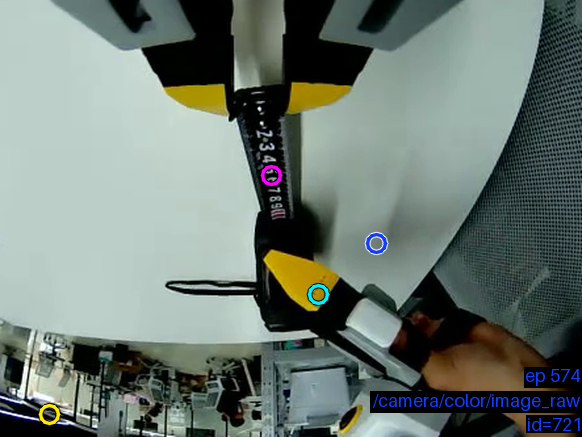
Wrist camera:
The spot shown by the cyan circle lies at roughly 18 centimeters from the camera.
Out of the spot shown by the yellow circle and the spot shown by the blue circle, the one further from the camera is the spot shown by the yellow circle.
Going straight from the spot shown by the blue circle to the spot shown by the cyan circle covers 12 centimeters.
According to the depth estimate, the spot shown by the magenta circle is 16 centimeters from the camera.
